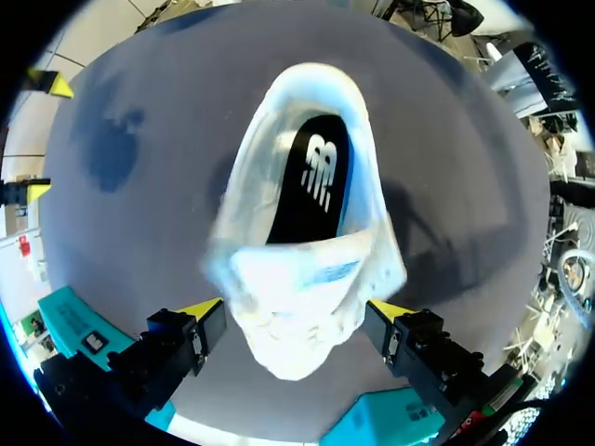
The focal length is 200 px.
**please estimate depth for the black insole at (311,186)
Give it in m.**
0.15 m

**please estimate depth for the point at (403,232)
Give it in m.**
0.20 m

**camera to the point at (360,123) distance pls
Give it in m.**
0.10 m

**please estimate depth for the point at (436,274)
Give it in m.**
0.21 m

**Next, the distance between the black insole at (311,186) and the point at (360,123). Give it in m.**
0.07 m

